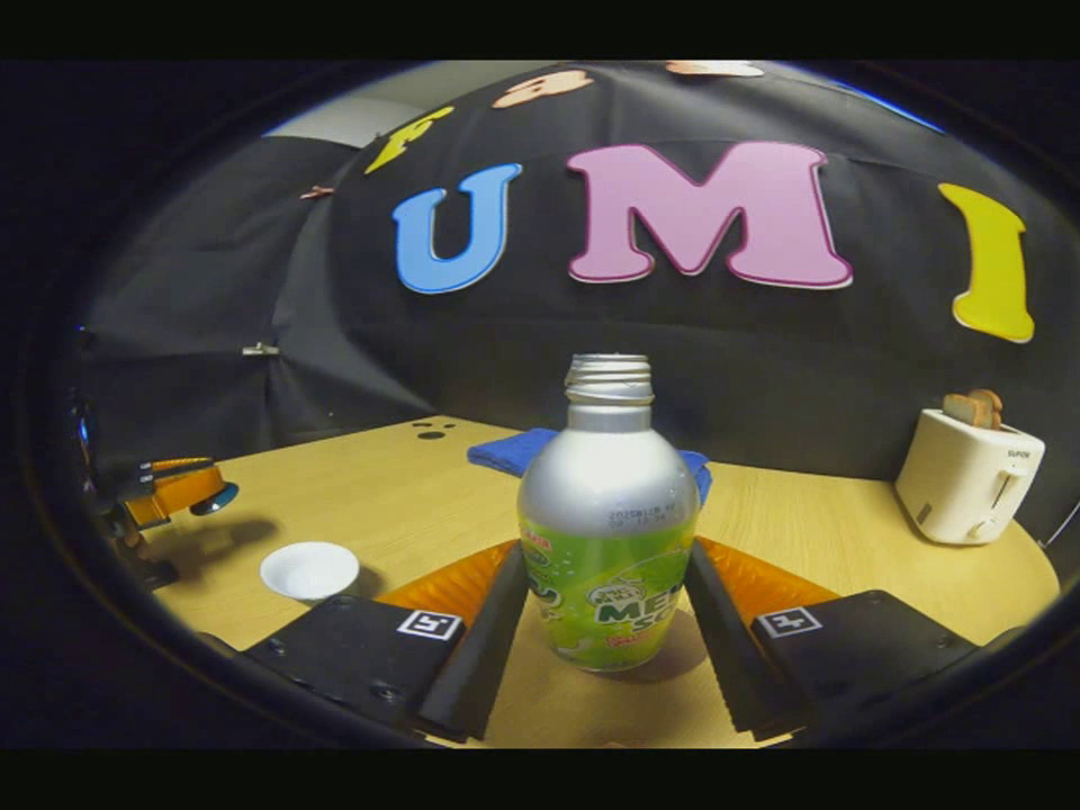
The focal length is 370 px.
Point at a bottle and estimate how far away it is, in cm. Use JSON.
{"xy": [610, 487], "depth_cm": 10.6}
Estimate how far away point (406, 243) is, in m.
0.65
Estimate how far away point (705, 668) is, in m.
0.16
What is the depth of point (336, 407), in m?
0.80
